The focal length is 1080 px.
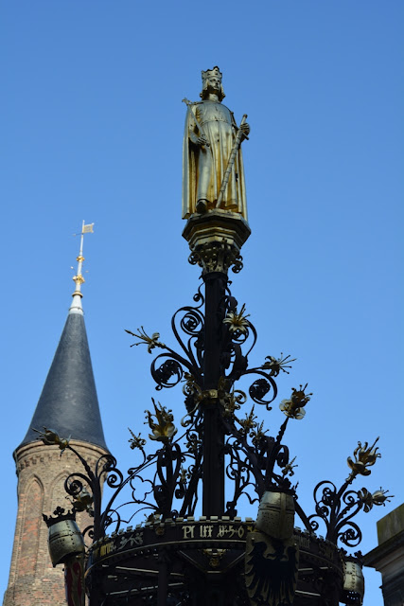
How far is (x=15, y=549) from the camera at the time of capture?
56500 millimetres

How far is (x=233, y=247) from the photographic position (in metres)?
11.8

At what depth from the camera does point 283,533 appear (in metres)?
9.17

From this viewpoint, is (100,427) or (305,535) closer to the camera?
(305,535)

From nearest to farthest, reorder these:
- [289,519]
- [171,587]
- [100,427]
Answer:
1. [289,519]
2. [171,587]
3. [100,427]

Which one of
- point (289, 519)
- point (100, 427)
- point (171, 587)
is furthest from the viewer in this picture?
point (100, 427)

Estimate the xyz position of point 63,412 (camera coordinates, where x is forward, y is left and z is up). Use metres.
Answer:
(55.75, 7.12, -5.63)

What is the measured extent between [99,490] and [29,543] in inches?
1856

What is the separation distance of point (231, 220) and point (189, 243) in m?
0.56

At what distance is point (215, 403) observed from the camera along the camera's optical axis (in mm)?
10758

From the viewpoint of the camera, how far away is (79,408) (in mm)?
56500

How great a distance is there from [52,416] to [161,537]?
152 ft

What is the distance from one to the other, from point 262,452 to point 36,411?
47.7 m

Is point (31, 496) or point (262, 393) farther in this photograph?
point (31, 496)

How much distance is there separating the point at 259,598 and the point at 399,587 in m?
7.27

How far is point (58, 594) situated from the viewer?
177 ft

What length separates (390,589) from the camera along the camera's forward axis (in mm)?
16125

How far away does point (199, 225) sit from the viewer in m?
11.8

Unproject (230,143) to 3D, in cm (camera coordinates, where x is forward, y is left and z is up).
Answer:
(1225, -32, 181)

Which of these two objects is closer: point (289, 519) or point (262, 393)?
point (289, 519)

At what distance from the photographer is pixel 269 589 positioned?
927 centimetres

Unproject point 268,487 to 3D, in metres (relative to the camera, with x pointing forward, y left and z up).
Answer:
(9.20, -0.56, -1.57)

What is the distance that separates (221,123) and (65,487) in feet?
14.9
